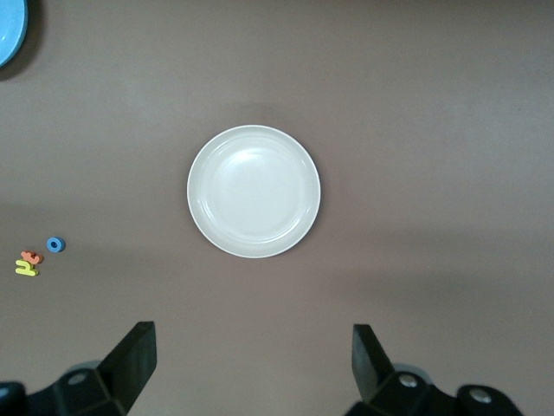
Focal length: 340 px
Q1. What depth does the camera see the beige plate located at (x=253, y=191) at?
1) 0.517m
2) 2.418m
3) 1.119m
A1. 1)

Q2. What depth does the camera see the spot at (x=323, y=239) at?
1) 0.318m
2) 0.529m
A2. 2)

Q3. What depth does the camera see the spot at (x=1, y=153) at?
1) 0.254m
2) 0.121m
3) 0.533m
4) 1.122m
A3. 3)

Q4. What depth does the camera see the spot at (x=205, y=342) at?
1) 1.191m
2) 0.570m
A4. 2)

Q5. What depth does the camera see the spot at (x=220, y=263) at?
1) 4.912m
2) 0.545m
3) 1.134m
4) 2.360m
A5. 2)

